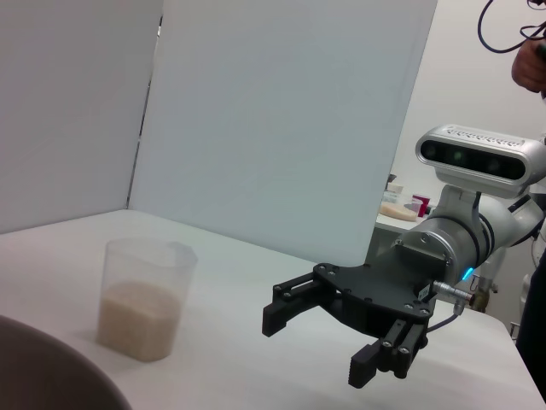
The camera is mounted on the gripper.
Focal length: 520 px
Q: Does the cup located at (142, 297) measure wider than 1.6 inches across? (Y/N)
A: Y
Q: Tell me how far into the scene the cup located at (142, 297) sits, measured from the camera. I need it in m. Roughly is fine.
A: 0.37
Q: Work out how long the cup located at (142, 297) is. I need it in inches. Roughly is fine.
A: 4
